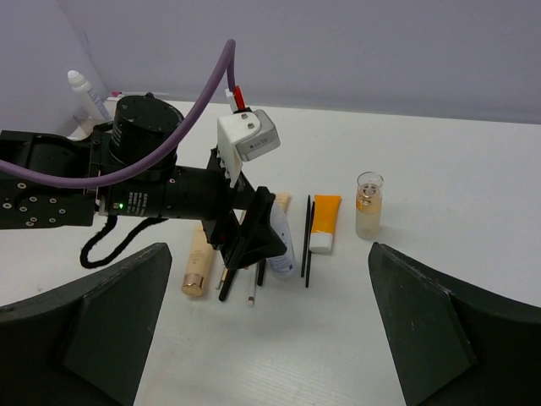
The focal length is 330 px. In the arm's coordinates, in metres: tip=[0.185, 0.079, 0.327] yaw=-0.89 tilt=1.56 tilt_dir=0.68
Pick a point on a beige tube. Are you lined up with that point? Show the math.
Beige tube: pixel (201, 253)
Spot straight below the gripper: (318, 394)
Error right in the picture ≈ -0.164 m
Error up in the picture ≈ 0.198 m
Picture right, in the arm's axes = (cos(yaw), sin(yaw)) = (cos(-0.89), sin(-0.89)) = (0.629, -0.777)
Picture up, in the arm's axes = (-sin(yaw), cos(yaw)) = (0.777, 0.629)
Move = error right · picture right + error up · picture up = -0.164 · (0.629, -0.777) + 0.198 · (0.777, 0.629) = (0.051, 0.252) m
New position = tip + move = (0.185, 0.079) + (0.051, 0.252) = (0.236, 0.331) m
Distance to move = √(0.051² + 0.252²) = 0.257 m
Lined up (within 0.02 m)? 0.257 ≥ 0.02, so no
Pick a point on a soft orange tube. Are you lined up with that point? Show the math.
Soft orange tube: pixel (327, 205)
Spot straight below the gripper: (318, 394)
Error right in the picture ≈ 0.042 m
Error up in the picture ≈ 0.281 m
Picture right, in the arm's axes = (cos(yaw), sin(yaw)) = (cos(-0.89), sin(-0.89)) = (0.629, -0.777)
Picture up, in the arm's axes = (-sin(yaw), cos(yaw)) = (0.777, 0.629)
Move = error right · picture right + error up · picture up = 0.042 · (0.629, -0.777) + 0.281 · (0.777, 0.629) = (0.245, 0.144) m
New position = tip + move = (0.185, 0.079) + (0.245, 0.144) = (0.430, 0.223) m
Distance to move = √(0.245² + 0.144²) = 0.284 m
Lined up (within 0.02 m)? 0.284 ≥ 0.02, so no
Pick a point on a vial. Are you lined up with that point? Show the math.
Vial: pixel (368, 181)
Spot straight below the gripper: (318, 394)
Error right in the picture ≈ 0.098 m
Error up in the picture ≈ 0.236 m
Picture right, in the arm's axes = (cos(yaw), sin(yaw)) = (cos(-0.89), sin(-0.89)) = (0.629, -0.777)
Picture up, in the arm's axes = (-sin(yaw), cos(yaw)) = (0.777, 0.629)
Move = error right · picture right + error up · picture up = 0.098 · (0.629, -0.777) + 0.236 · (0.777, 0.629) = (0.245, 0.072) m
New position = tip + move = (0.185, 0.079) + (0.245, 0.072) = (0.430, 0.151) m
Distance to move = √(0.245² + 0.072²) = 0.255 m
Lined up (within 0.02 m)? 0.255 ≥ 0.02, so no
